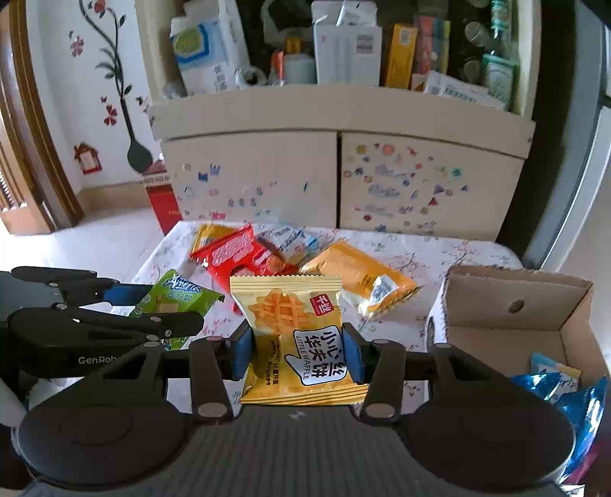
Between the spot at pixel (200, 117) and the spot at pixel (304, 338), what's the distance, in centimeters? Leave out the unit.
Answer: 33.4
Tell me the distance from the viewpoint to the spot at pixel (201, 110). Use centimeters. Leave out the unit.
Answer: 32.4
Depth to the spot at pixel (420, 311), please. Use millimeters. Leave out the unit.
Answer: 289
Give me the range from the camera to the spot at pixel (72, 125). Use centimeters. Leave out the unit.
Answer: 84.2
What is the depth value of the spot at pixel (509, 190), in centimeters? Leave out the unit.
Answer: 31.5
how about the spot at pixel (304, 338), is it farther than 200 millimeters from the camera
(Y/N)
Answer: N
